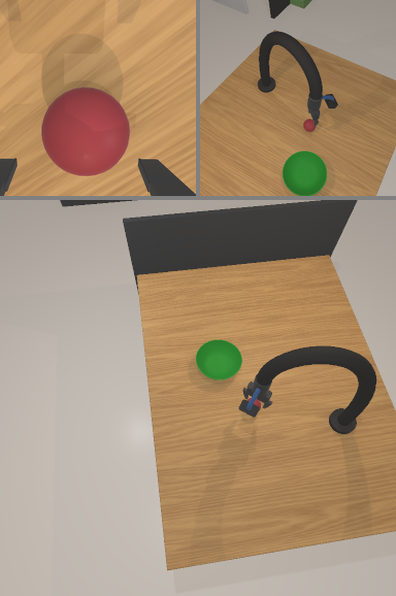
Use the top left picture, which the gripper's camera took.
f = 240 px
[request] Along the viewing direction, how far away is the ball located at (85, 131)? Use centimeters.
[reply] Around 12.8 centimeters
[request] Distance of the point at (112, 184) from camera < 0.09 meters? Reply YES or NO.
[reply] NO
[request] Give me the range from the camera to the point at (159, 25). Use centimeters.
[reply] Around 16.2 centimeters
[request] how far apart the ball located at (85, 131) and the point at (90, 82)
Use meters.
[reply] Around 0.055 meters
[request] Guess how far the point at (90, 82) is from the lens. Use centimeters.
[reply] Around 17.4 centimeters
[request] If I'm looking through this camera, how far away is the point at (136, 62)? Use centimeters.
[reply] Around 17.0 centimeters
